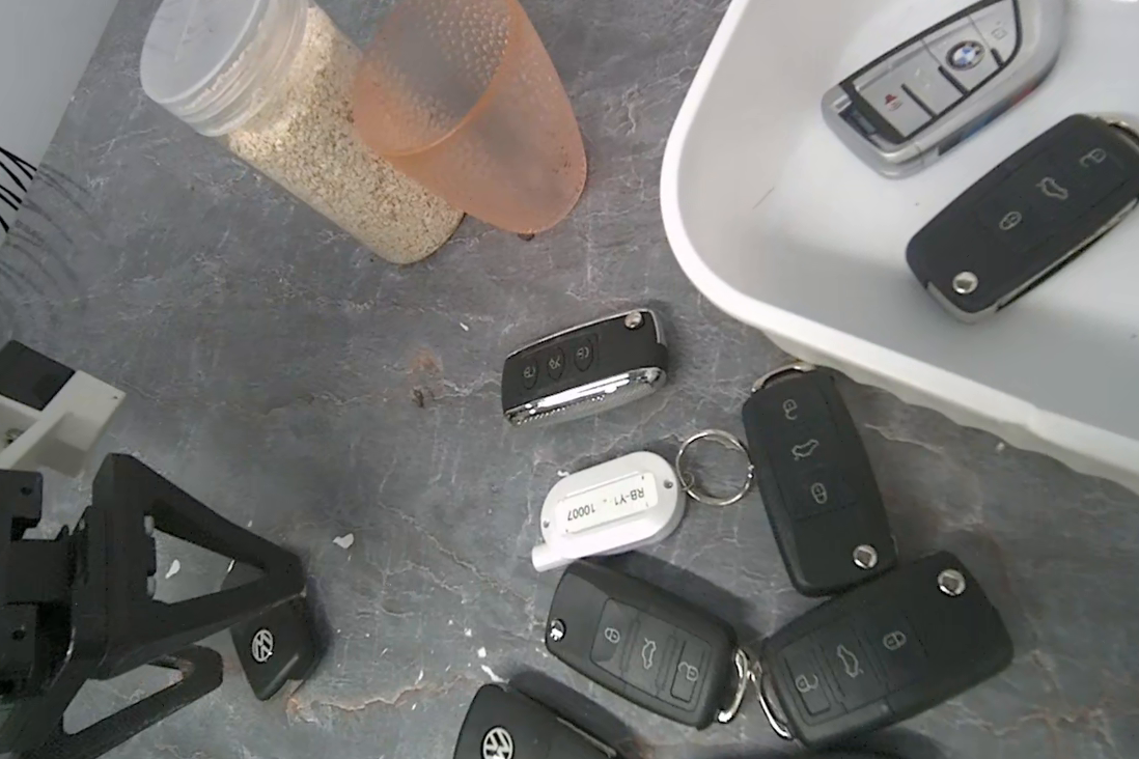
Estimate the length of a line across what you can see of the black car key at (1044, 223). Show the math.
Physical span ~ 3.4 cm
Edges: (999, 165), (1071, 257)
Apparent span = sqrt((1071 - 999)**2 + (257 - 165)**2) = 117 px
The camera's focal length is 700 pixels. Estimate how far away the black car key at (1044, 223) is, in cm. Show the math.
Distance from the camera = focal length * physical span / apparent span = 700 * 3.4 / 117 = 20.3 cm
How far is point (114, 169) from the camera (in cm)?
51.0
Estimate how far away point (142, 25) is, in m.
0.556
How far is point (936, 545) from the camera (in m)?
0.209
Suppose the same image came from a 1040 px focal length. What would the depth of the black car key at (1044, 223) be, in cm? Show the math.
Distance from the camera = focal length * physical span / apparent span = 1040 * 3.4 / 117 = 30.2 cm
